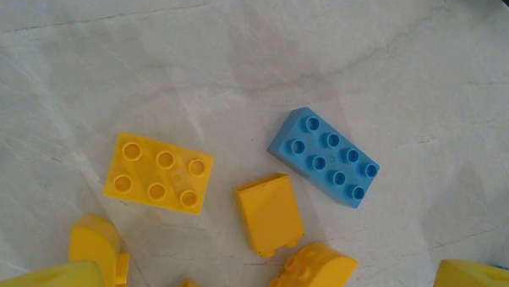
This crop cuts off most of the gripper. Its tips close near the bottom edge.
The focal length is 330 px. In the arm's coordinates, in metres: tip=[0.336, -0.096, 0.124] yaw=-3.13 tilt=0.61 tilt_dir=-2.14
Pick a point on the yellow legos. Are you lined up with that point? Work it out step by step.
Yellow legos: at (160, 172)
Where the gripper would land, going straight down: (202, 221)
Gap right in the picture ≈ -0.024 m
Gap up in the picture ≈ 0.028 m
Picture right, in the arm's axes = (cos(yaw), sin(yaw)) = (cos(-3.13), sin(-3.13)) = (-1.000, -0.012)
Picture up, in the arm's axes = (-sin(yaw), cos(yaw)) = (0.012, -1.000)
Move = gap right * picture right + gap up * picture up = -0.024 * (-1.000, -0.012) + 0.028 * (0.012, -1.000) = (0.024, -0.028) m
Target = tip + move = (0.336, -0.096) + (0.024, -0.028) = (0.360, -0.124) m
Length of the move = sqrt(0.024^2 + (-0.028)^2) = 0.037 m
Lined up (within 0.02 m)? 0.037 >= 0.02, so no
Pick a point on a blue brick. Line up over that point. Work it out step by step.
Blue brick: at (325, 157)
Where the gripper would land, going straight down: (202, 221)
Gap right in the picture ≈ 0.069 m
Gap up in the picture ≈ 0.036 m
Picture right, in the arm's axes = (cos(yaw), sin(yaw)) = (cos(-3.13), sin(-3.13)) = (-1.000, -0.012)
Picture up, in the arm's axes = (-sin(yaw), cos(yaw)) = (0.012, -1.000)
Move = gap right * picture right + gap up * picture up = 0.069 * (-1.000, -0.012) + 0.036 * (0.012, -1.000) = (-0.069, -0.037) m
Target = tip + move = (0.336, -0.096) + (-0.069, -0.037) = (0.267, -0.133) m
Length of the move = sqrt((-0.069)^2 + (-0.037)^2) = 0.078 m
Lined up to begin with (within 0.02 m)? 0.078 >= 0.02, so no
